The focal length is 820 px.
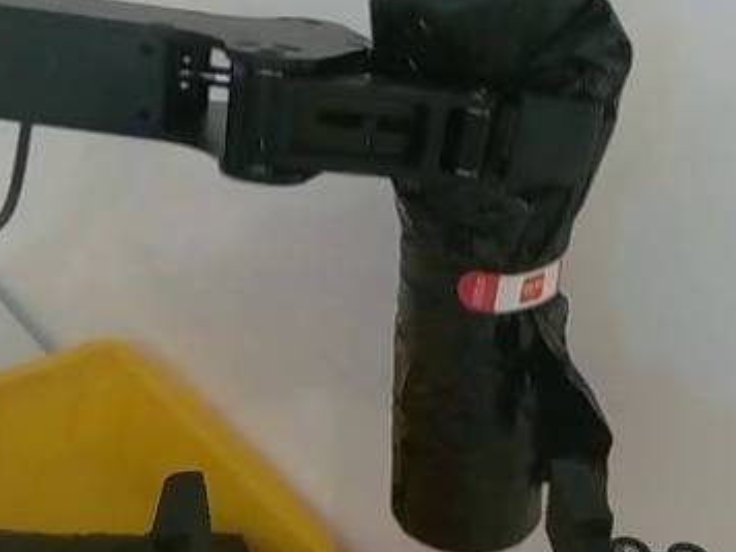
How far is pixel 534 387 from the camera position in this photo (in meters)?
0.210

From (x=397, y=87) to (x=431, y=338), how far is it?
6.9 cm

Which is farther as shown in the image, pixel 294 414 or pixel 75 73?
pixel 294 414

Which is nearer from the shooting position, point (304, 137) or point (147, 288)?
point (304, 137)

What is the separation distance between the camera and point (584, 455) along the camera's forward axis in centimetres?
21.4

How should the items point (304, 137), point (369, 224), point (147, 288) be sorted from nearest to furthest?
point (304, 137) < point (369, 224) < point (147, 288)

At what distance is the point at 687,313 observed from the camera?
266 millimetres

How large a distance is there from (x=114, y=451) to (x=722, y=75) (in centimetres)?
34.8

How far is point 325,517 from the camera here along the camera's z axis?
0.388 metres

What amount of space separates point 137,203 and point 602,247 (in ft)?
0.871

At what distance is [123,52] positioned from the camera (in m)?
0.179

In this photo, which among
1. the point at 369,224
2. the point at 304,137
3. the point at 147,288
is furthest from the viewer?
the point at 147,288

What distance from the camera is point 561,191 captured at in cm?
18.3

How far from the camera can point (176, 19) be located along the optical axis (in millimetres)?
185

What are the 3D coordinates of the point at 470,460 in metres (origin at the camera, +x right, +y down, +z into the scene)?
(0.027, 0.049, 0.216)

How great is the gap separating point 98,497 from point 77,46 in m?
0.307

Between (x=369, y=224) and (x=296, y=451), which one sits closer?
(x=369, y=224)

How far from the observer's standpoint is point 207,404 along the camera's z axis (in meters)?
0.433

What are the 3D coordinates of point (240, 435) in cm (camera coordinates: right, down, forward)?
(-6.6, 8.3, 42.0)

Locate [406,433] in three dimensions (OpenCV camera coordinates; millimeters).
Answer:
(11, 44, 226)

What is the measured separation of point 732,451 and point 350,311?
164 millimetres

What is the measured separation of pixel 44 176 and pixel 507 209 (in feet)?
1.308

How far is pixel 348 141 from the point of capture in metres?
0.167
